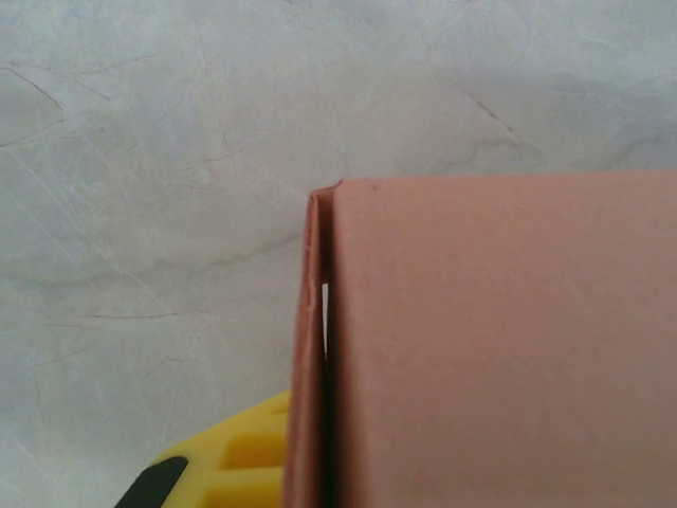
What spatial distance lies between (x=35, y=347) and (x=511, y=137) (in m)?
0.182

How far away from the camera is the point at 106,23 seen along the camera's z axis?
162mm

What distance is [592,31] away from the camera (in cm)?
17.1

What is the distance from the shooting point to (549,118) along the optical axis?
0.161 meters

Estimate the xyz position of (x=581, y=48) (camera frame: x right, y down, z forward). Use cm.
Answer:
(10.2, -8.5, 16.9)

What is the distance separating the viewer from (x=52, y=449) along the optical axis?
4.96 inches

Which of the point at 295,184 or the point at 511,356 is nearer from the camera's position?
the point at 511,356

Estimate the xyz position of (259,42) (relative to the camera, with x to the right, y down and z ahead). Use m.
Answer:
(-0.029, -0.084, 0.163)

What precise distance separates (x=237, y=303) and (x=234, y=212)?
0.105ft

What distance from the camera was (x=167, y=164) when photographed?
0.490 ft

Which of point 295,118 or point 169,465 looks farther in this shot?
point 295,118

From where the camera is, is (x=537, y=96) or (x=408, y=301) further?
(x=537, y=96)

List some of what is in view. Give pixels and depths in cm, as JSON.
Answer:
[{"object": "box", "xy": [508, 349], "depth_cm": 5.2}]

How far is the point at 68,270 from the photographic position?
0.139 metres

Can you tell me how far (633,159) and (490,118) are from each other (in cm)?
5.7

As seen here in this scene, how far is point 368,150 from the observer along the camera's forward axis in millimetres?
154

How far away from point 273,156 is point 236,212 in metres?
0.025

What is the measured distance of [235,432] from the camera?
0.069 m
